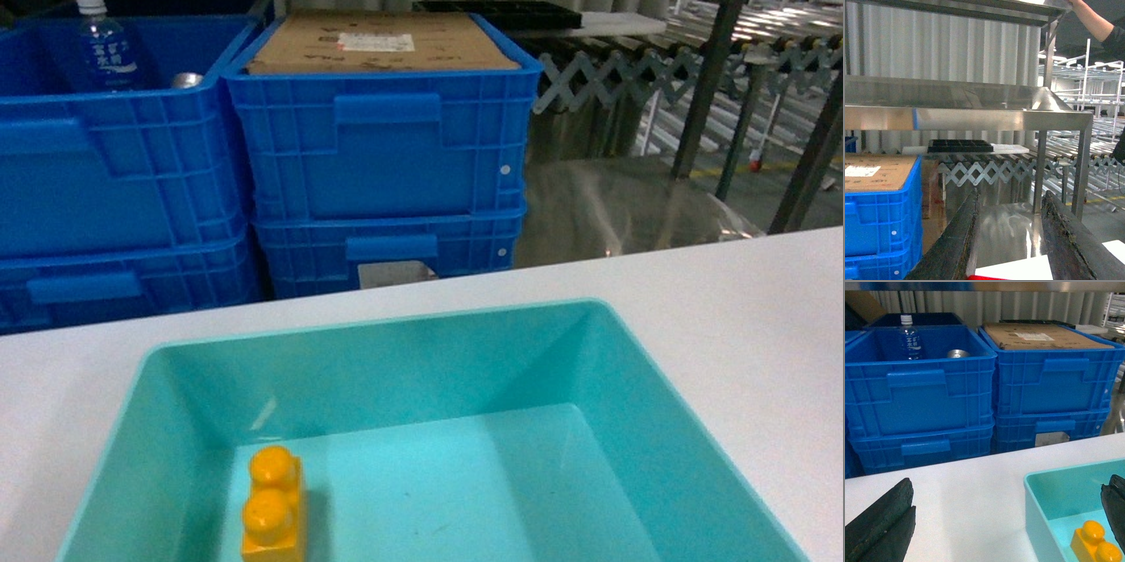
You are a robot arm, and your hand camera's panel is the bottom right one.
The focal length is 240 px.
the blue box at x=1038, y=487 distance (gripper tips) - 9.9 in.
